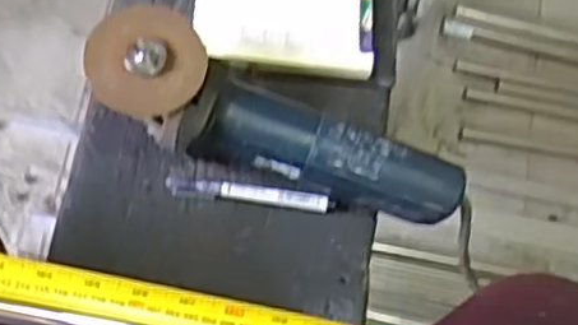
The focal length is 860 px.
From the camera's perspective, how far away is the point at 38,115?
110.4cm

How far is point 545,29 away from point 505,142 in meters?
0.170

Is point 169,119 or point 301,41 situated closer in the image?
point 169,119

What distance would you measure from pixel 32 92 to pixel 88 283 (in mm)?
728

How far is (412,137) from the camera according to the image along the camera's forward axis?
45.86 inches

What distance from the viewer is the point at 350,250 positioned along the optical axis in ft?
2.206

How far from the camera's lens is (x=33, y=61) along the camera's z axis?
1.122 m

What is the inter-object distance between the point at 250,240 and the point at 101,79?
0.556 ft

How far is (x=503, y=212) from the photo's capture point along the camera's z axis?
115.0cm

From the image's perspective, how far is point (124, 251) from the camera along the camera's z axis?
0.660m

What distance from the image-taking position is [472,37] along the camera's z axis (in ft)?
3.966

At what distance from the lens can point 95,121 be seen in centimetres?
69.5

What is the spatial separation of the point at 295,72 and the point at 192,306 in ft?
0.998

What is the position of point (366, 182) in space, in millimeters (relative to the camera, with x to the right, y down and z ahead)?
(57, 15, 645)

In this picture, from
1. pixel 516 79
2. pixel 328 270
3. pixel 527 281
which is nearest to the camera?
pixel 527 281

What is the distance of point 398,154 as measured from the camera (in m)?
0.650

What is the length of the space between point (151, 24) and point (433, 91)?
25.41 inches

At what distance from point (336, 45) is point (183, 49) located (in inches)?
5.99

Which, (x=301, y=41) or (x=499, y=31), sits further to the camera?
(x=499, y=31)

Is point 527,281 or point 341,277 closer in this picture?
point 527,281

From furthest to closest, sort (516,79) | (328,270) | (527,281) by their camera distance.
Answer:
(516,79), (328,270), (527,281)

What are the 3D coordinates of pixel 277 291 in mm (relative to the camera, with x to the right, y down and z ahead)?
(-9, 98, 653)

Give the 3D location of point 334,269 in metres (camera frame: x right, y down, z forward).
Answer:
(0.034, 0.083, 0.663)
